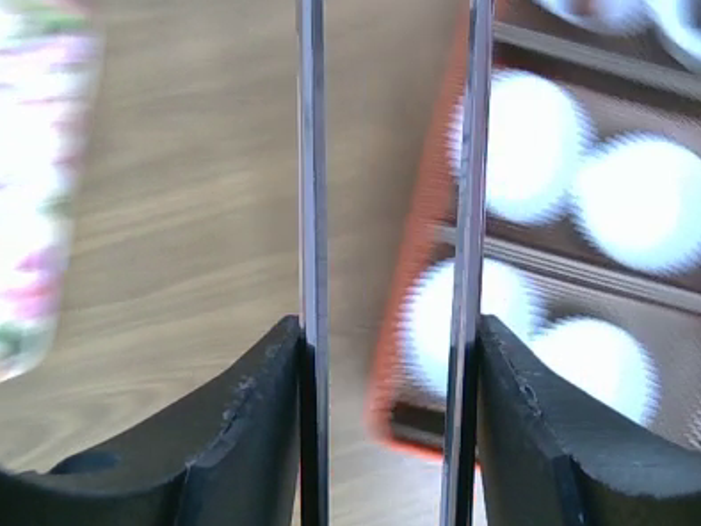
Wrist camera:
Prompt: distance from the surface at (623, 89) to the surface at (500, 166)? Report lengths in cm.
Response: About 7.7 cm.

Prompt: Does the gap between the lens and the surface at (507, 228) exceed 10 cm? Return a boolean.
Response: True

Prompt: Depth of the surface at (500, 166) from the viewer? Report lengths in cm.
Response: About 34.8 cm.

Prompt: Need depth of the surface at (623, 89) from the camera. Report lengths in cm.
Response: About 35.0 cm.

